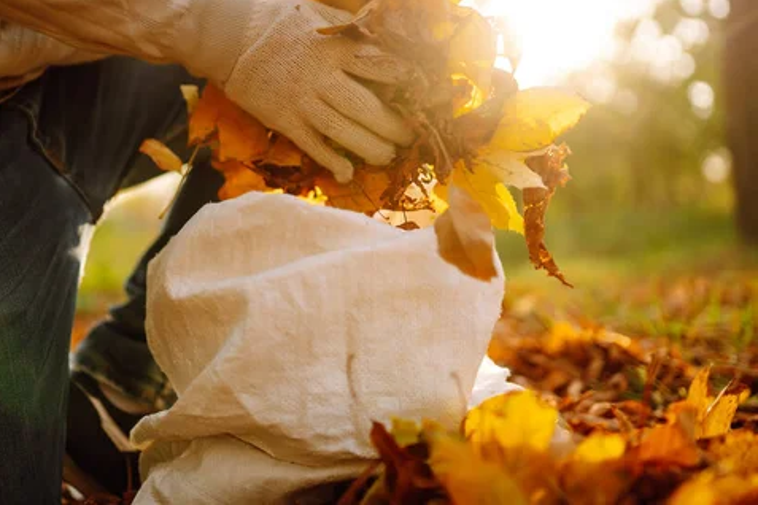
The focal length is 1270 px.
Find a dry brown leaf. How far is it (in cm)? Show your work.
Pixel: (541, 205)
Edge pixels: (539, 267), (552, 146)
Size in the image = sqrt((552 - 539)^2 + (267 - 146)^2) = 122 px
True size: about 10.2 cm
Distance = focal length * true size / size in the image = 1270 * 10.2 / 122 = 106.2 cm
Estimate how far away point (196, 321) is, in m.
1.016
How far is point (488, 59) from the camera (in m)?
1.027
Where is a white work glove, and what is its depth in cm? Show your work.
Pixel: (305, 78)
Edge pixels: (208, 8), (404, 145)
Size in the image = sqrt((404 - 208)^2 + (145 - 8)^2) = 239 px
True size: about 19.8 cm
Distance = focal length * true size / size in the image = 1270 * 19.8 / 239 = 105.2 cm
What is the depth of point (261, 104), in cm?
107.1
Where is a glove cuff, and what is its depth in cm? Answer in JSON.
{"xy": [215, 30], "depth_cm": 108.1}
